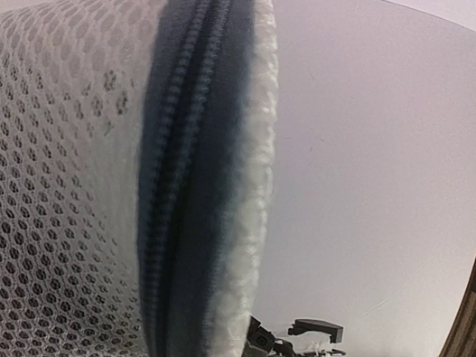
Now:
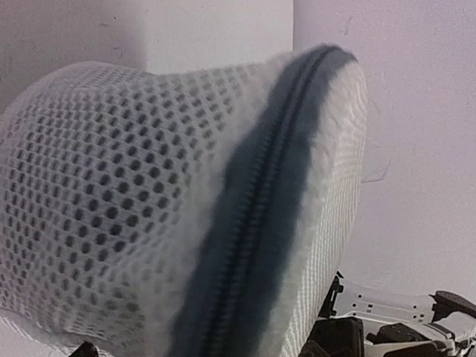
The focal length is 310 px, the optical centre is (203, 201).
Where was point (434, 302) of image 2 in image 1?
[290, 327]
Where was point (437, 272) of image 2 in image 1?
[297, 301]
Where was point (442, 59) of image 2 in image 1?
[283, 113]
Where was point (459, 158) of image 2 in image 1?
[303, 198]
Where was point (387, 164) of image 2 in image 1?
hidden
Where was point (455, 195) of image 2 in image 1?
[303, 231]
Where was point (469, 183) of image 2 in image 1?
[315, 219]
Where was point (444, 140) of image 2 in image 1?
[287, 184]
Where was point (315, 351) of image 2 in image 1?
on the gripper
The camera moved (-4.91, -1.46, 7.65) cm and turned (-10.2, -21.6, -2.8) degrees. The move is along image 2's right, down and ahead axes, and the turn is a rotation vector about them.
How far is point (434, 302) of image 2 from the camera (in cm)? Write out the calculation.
Match in image 1: (290, 327)
Lens distortion: too large to triangulate
Depth: about 41.7 cm
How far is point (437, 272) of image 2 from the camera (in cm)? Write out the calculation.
Match in image 1: (297, 301)
Lens distortion: too large to triangulate
Depth: about 56.9 cm
